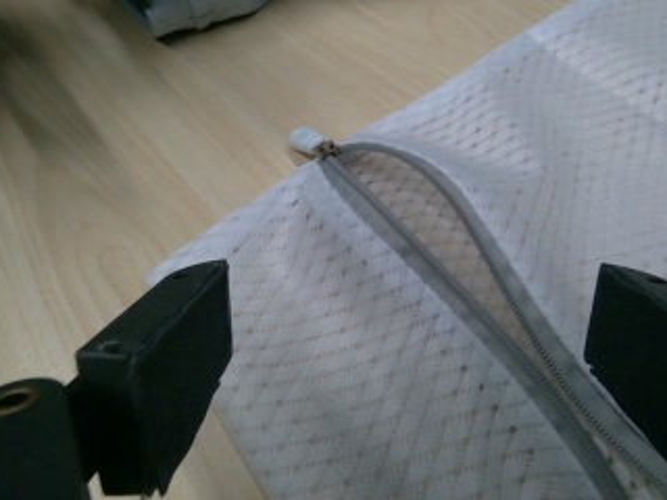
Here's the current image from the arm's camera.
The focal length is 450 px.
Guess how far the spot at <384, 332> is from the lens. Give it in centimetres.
approx. 13 cm
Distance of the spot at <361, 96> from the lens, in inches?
approx. 7 in
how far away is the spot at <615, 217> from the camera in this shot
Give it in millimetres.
approx. 146 mm
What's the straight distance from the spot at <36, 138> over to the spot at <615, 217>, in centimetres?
approx. 22 cm
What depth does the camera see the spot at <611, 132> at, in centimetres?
approx. 17 cm
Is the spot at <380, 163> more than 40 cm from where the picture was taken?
no
